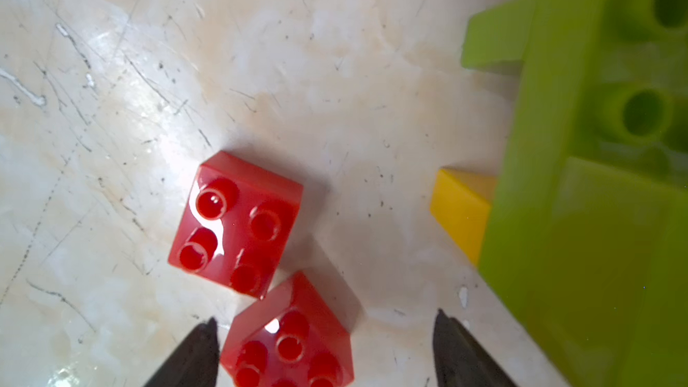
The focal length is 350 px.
| side shift to align with the lime-green brick | 4.1 centimeters right |
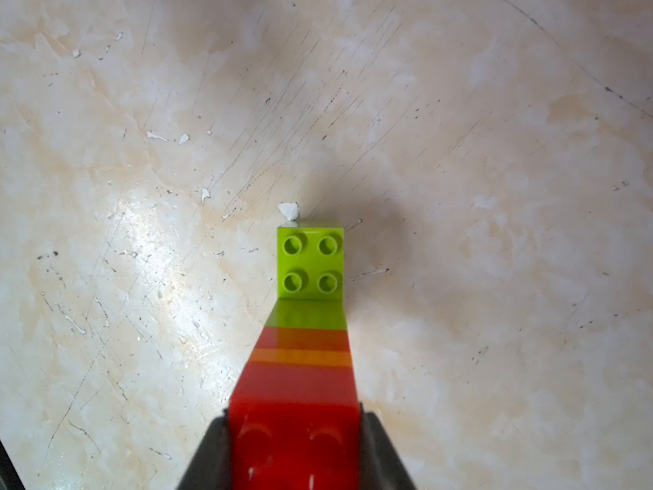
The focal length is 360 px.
| side shift to align with the lime-green brick at 311,252 | 0.9 centimeters right |
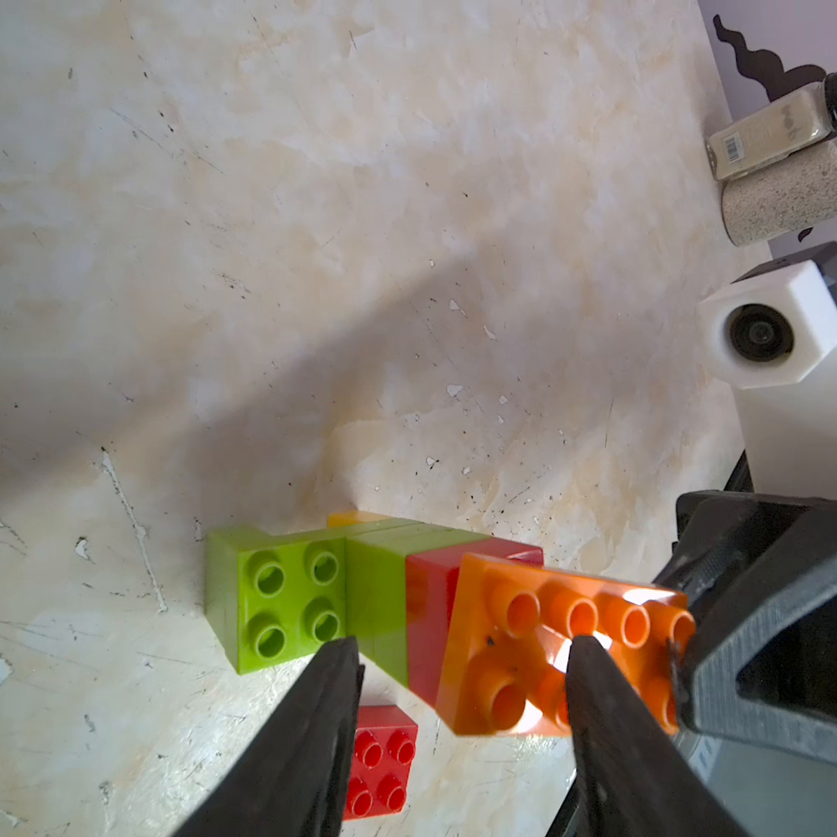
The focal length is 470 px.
| side shift to align with the orange brick at 519,608 | 1.4 centimeters right |
